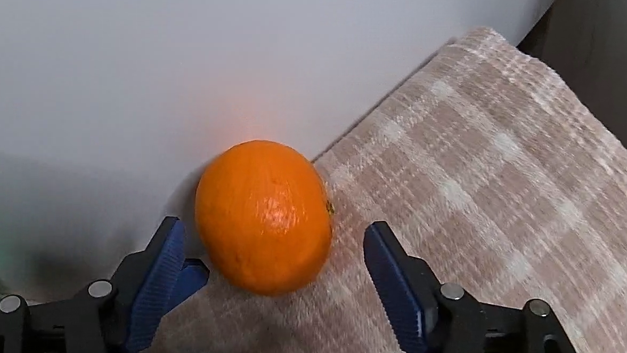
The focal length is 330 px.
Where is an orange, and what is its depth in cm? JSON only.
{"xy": [261, 202], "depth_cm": 12.2}
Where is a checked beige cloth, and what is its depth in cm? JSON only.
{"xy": [489, 170], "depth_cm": 13.5}
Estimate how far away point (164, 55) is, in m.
0.12
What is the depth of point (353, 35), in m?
0.15
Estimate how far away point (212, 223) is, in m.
0.13
